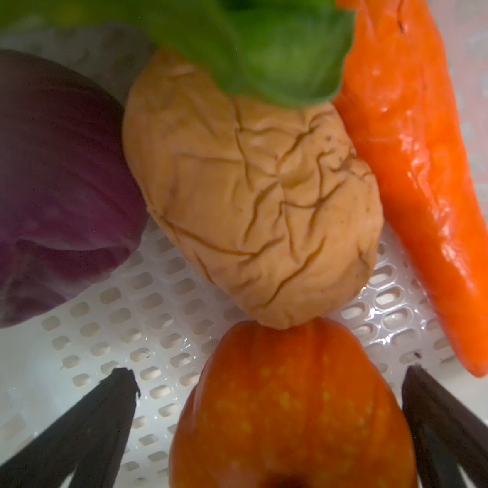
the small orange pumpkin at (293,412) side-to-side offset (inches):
0.3 right
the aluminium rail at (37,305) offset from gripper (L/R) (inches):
can't see any aluminium rail
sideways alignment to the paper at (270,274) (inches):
not in the image
